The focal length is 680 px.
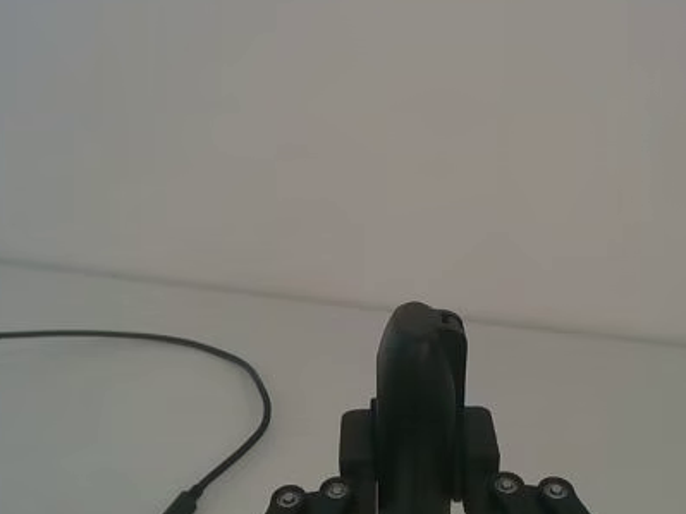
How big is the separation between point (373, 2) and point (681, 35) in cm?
21.2

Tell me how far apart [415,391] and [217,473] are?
225 mm

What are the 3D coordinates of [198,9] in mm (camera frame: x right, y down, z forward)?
(-108, -185, 529)

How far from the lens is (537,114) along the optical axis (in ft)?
1.610

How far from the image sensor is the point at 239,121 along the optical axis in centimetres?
55.7

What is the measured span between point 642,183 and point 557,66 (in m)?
0.107

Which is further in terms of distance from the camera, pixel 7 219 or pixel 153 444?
pixel 7 219

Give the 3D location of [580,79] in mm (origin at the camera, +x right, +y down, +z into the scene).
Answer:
(167, -125, 474)

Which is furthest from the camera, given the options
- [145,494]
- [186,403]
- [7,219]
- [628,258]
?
[7,219]

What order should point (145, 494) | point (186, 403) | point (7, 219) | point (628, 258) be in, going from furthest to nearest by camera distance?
point (7, 219) > point (628, 258) > point (186, 403) > point (145, 494)

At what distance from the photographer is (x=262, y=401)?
410mm

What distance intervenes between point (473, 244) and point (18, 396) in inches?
13.50

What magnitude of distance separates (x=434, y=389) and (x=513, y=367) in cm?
31.4

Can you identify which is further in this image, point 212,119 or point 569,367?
point 212,119

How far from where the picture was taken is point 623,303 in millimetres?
529

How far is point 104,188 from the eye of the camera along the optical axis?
0.619 m

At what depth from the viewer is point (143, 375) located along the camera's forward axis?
43.5 centimetres

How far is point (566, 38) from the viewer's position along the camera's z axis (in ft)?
1.529

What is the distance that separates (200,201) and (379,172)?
16.2 cm

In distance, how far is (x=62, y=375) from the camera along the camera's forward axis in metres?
0.441

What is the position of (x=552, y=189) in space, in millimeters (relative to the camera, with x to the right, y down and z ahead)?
(160, -51, 510)

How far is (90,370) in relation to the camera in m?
0.446

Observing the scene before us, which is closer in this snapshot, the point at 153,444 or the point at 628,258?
the point at 153,444
